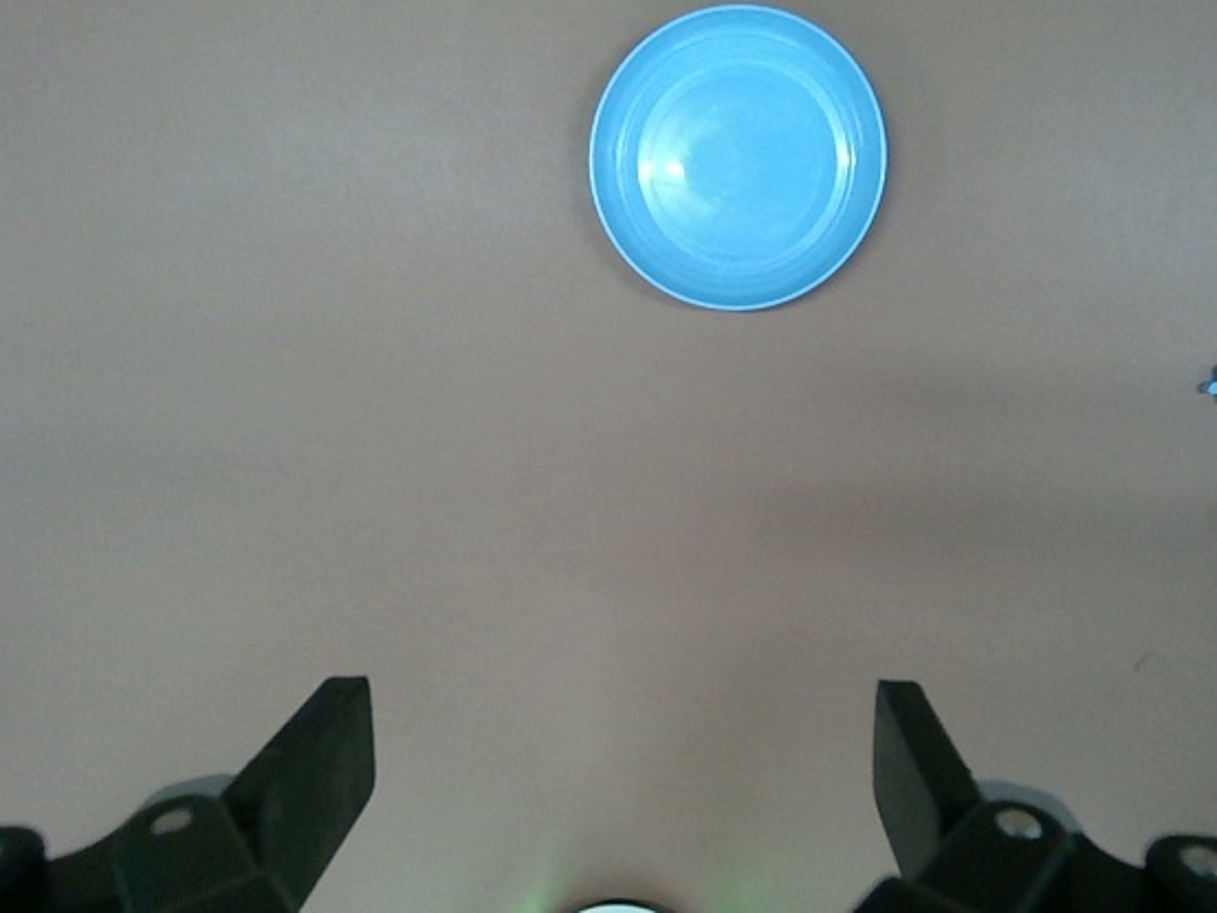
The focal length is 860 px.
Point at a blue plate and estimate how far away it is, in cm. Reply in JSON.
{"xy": [740, 124], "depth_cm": 58.6}
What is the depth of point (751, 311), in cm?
61.4
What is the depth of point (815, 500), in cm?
63.7
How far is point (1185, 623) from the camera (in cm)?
64.4
